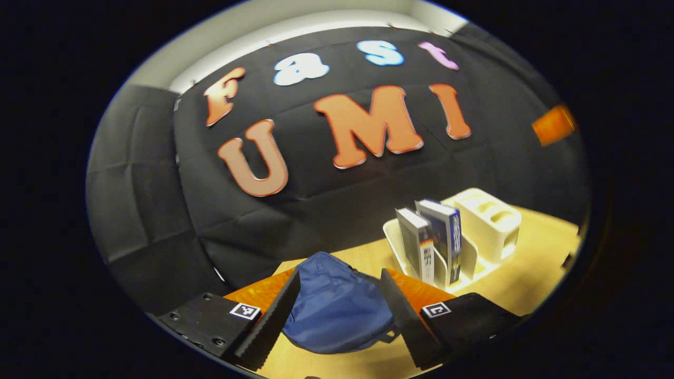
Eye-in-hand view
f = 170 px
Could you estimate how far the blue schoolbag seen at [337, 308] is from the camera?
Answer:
Around 34.9 cm.
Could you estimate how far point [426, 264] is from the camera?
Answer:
Around 31.6 cm.
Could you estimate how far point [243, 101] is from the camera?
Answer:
Around 63.3 cm.
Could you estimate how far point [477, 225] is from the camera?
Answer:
Around 36.1 cm.
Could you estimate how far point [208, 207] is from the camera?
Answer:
Around 70.6 cm.
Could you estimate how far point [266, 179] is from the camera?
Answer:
Around 70.0 cm.
